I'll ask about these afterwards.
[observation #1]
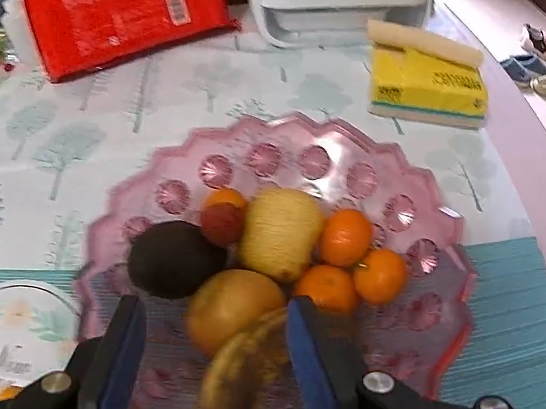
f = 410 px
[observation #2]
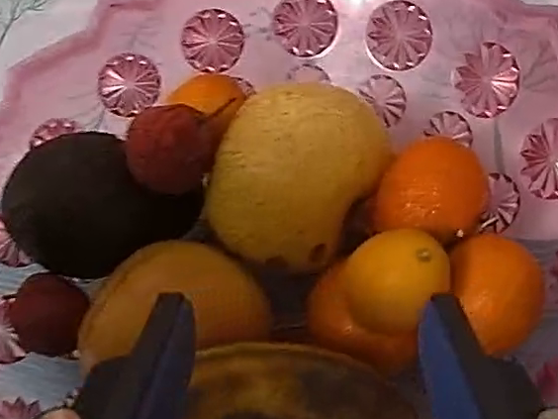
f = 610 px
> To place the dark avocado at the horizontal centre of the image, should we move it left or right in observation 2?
Right
